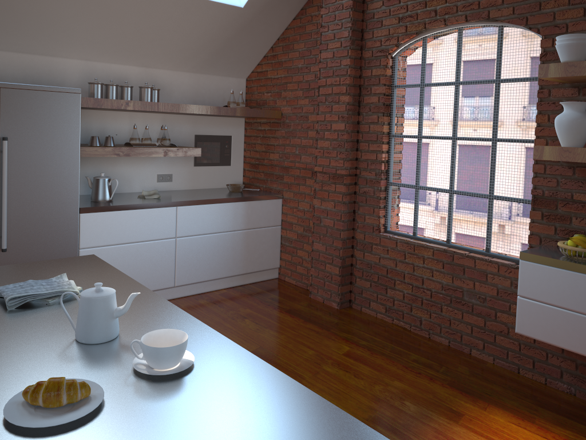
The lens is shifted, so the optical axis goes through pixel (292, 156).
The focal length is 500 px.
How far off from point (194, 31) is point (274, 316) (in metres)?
2.62

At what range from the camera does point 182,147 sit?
4510mm

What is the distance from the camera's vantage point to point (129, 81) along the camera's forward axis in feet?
15.6

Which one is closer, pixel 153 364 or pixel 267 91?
pixel 153 364

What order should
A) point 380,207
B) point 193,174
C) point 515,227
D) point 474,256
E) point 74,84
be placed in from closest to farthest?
point 474,256 → point 380,207 → point 74,84 → point 193,174 → point 515,227

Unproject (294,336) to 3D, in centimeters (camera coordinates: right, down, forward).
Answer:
(1, 132, 372)

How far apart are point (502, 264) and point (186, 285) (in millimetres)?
2643

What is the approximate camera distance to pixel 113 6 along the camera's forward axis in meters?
4.06

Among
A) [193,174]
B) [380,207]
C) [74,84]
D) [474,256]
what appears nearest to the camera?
[474,256]

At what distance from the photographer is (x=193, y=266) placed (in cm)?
450

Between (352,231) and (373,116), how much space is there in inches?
39.5

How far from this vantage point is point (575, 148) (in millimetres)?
2666

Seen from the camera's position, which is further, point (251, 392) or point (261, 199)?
point (261, 199)

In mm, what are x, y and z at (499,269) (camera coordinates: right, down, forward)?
(1378, 754, 3364)

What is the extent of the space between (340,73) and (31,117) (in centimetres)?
241

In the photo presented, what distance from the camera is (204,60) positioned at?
506 centimetres

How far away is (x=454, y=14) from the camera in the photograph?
3.62 m

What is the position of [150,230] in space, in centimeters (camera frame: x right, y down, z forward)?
(-119, 62, 423)

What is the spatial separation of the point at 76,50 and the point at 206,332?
11.7 feet

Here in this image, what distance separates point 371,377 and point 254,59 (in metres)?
3.38

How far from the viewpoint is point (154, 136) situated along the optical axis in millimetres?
4954

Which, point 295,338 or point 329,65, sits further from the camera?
point 329,65

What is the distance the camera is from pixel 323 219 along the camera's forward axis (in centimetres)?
446
